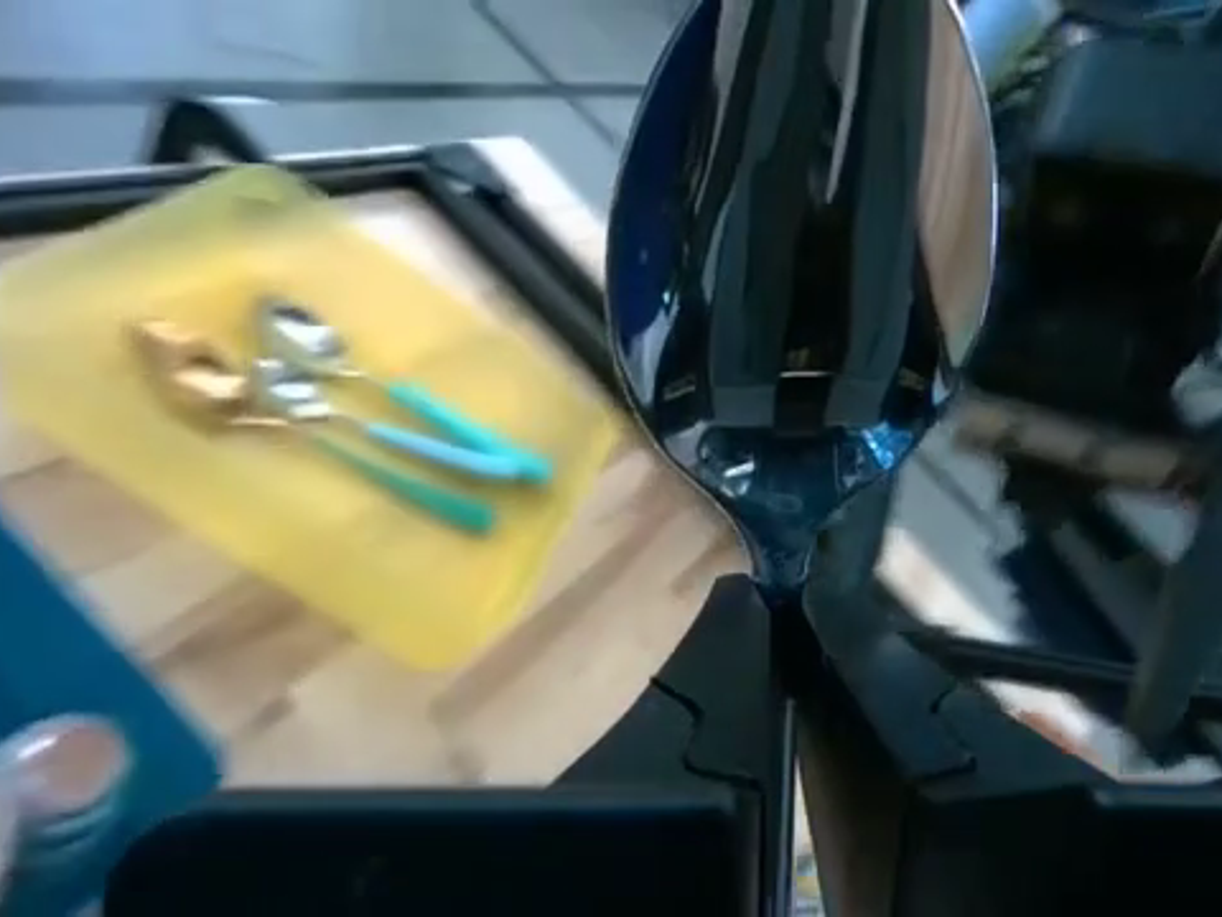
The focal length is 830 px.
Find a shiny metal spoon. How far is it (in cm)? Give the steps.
Location: (800, 250)
Opposite edges: (609, 303), (983, 303)
Size in pixels = 983 - 609 = 374 px
Actual size ≈ 4.4 cm
Distance = focal length * actual size / size in pixels = 830 * 4.4 / 374 = 9.8 cm
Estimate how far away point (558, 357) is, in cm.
61.5
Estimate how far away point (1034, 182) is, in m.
0.182
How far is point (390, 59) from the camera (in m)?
2.416
